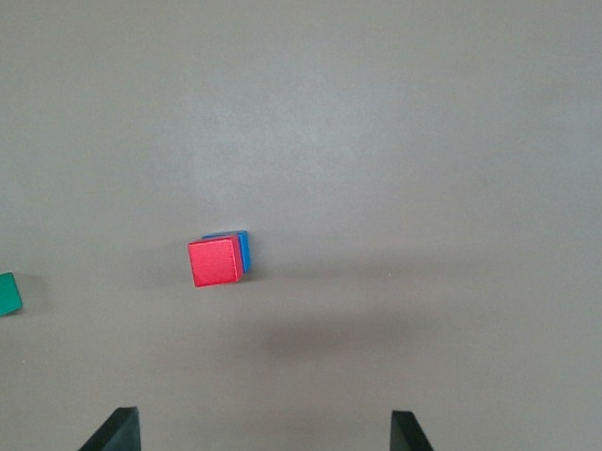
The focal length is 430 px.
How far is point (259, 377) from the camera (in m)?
0.587
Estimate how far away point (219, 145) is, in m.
0.538
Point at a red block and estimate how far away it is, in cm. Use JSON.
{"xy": [217, 265], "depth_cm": 46.3}
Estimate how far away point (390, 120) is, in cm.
53.0
